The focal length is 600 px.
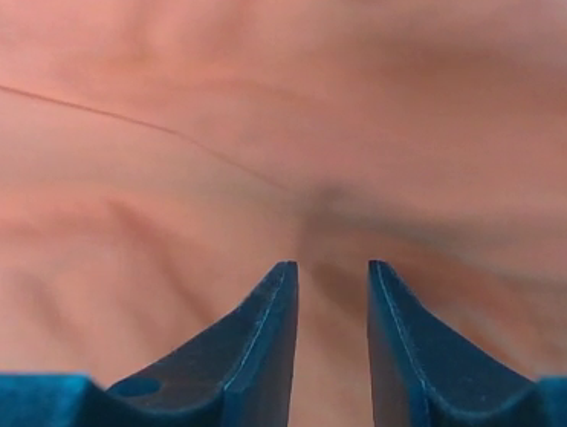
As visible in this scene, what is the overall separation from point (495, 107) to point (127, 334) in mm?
117

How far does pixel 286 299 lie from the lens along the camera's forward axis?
0.120 m

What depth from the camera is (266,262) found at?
161mm

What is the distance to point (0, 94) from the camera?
0.501 ft

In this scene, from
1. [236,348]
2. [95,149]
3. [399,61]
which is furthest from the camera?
[95,149]

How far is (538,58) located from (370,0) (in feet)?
0.129

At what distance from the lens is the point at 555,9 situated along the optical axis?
0.122 meters

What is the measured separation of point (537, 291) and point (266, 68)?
88 millimetres

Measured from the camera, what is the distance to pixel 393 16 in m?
0.131

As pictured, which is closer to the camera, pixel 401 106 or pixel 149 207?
pixel 401 106

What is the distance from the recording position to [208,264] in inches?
6.46

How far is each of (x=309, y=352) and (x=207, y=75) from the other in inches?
3.15

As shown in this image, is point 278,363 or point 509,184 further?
point 509,184

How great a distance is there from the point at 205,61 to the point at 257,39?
14mm

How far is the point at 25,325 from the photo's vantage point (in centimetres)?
17.5

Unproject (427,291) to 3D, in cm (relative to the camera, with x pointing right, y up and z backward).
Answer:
(3.8, -2.0, -15.5)

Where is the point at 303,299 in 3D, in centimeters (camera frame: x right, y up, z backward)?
(0.6, -2.3, -16.3)

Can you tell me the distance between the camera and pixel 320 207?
15.2cm

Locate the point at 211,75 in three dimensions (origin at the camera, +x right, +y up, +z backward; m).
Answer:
(-0.017, 0.033, -0.146)

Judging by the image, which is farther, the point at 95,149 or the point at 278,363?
the point at 95,149

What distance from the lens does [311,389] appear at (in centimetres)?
17.4

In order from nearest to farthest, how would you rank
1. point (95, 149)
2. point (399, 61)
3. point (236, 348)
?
point (236, 348) → point (399, 61) → point (95, 149)

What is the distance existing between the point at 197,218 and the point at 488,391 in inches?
4.03
